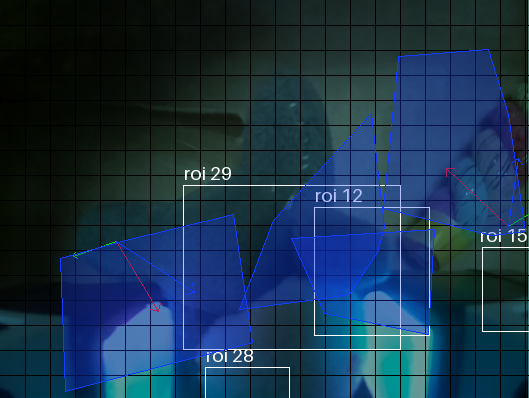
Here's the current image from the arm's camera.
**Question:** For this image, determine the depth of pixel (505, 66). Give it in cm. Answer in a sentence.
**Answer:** That's 7.3 cm.

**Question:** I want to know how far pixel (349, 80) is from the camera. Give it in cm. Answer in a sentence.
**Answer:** Its depth is about 7.7 cm.

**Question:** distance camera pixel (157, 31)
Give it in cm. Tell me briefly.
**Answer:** Around 7.5 cm.

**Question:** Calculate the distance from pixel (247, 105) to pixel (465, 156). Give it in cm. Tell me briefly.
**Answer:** Approximately 6.4 cm.

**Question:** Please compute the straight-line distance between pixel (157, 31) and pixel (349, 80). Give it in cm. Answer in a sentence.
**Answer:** I get 5.7 cm.

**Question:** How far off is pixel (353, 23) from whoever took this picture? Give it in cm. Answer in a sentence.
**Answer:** The camera is 7.3 cm from pixel (353, 23).

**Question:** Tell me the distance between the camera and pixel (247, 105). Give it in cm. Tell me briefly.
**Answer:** 7.9 cm.

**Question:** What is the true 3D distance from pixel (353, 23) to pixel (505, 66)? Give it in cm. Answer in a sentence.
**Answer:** I get 5.0 cm.

